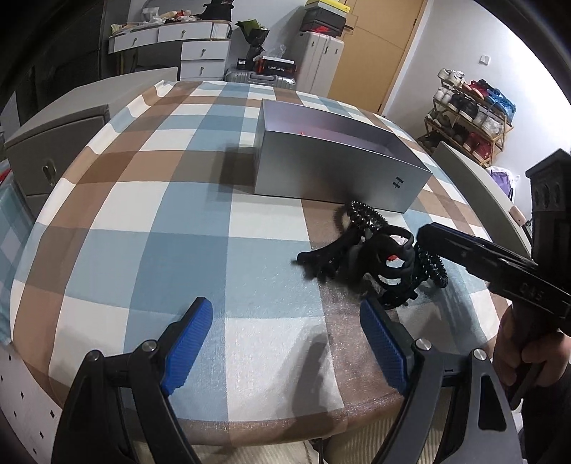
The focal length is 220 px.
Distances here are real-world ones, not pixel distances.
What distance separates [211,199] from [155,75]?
0.424 meters

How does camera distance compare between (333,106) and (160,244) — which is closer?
(160,244)

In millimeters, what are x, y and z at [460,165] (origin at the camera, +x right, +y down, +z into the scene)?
(463, -209, 419)

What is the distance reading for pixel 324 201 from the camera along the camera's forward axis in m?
0.211

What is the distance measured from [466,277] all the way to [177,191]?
33.2 cm

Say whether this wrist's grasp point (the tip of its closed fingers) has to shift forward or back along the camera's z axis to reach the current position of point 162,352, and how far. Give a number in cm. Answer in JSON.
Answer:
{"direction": "back", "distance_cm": 6.6}

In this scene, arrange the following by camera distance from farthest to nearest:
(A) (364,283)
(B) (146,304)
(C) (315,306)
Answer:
1. (A) (364,283)
2. (C) (315,306)
3. (B) (146,304)

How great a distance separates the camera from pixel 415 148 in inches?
17.87

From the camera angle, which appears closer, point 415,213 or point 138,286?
point 138,286

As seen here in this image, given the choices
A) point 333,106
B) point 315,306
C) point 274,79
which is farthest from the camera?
point 274,79

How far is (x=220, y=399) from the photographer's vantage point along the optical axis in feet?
0.302

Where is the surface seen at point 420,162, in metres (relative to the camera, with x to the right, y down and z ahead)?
(0.153, -0.093, 0.204)

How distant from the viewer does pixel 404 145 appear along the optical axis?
8.98 inches

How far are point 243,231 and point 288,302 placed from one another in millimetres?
65

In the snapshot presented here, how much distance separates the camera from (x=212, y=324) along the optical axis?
0.118 meters

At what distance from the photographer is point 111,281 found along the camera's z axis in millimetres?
113

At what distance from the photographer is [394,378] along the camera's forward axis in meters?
0.064

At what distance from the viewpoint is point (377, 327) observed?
0.290 ft

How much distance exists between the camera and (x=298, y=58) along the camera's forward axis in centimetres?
122.8

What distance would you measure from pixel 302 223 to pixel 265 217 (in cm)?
3.1

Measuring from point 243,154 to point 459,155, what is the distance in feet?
2.041

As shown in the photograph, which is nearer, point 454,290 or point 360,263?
point 360,263

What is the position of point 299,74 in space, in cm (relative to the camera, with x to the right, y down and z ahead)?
(9.9, -124.1, 126.2)

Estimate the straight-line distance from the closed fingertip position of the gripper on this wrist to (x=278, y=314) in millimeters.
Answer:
10

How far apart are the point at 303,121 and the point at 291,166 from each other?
0.097m

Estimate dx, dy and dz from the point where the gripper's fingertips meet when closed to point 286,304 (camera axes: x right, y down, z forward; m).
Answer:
(0.001, 0.004, 0.007)

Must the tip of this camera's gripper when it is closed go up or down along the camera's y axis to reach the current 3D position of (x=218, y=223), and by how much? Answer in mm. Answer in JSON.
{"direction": "up", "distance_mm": 51}
